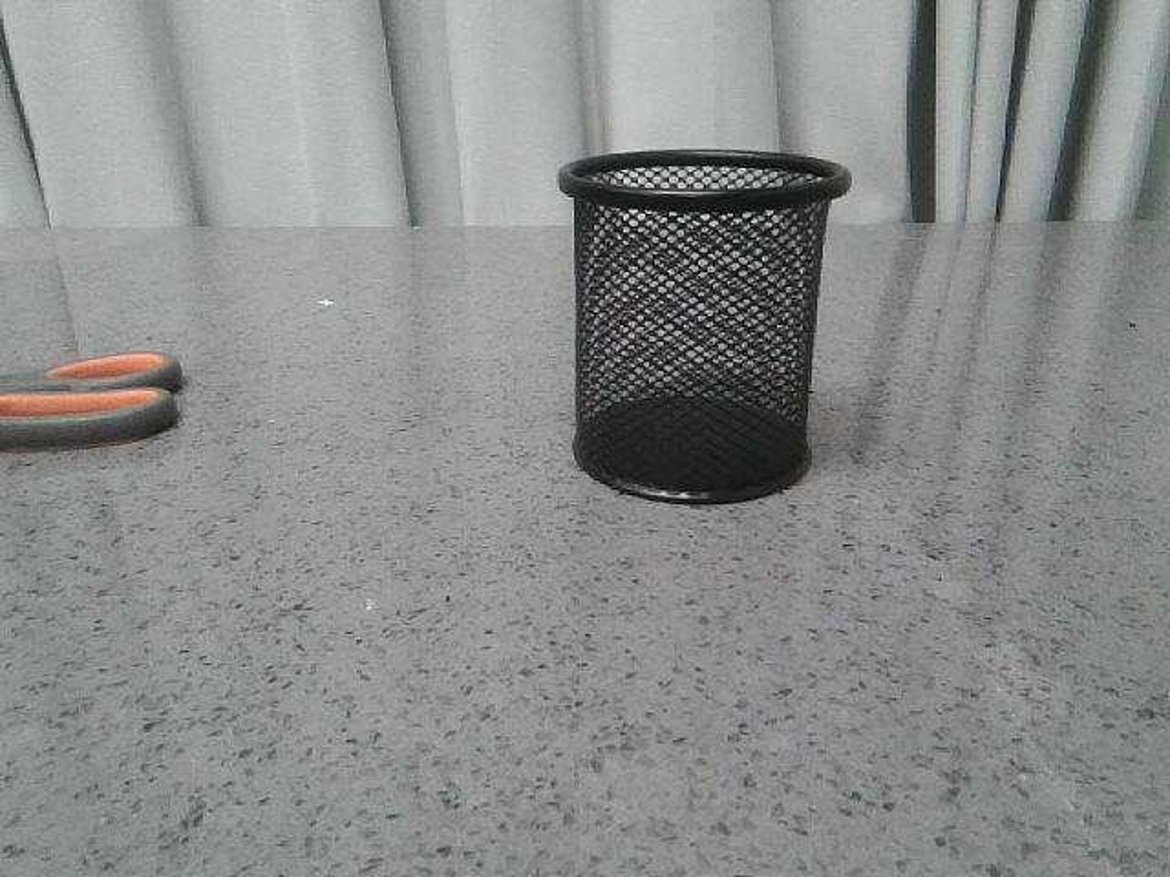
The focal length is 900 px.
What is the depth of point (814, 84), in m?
0.683
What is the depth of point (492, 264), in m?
0.683
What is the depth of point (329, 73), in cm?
62.7
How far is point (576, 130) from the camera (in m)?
0.667
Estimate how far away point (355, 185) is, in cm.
66.0
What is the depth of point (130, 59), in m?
0.626
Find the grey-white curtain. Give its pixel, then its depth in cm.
(116, 114), 63.8 cm
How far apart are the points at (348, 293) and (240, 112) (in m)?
0.160
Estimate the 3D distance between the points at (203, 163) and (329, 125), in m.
0.128
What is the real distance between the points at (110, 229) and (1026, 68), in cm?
69.0
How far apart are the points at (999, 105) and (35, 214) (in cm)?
71.3
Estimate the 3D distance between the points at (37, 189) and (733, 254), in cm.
61.8
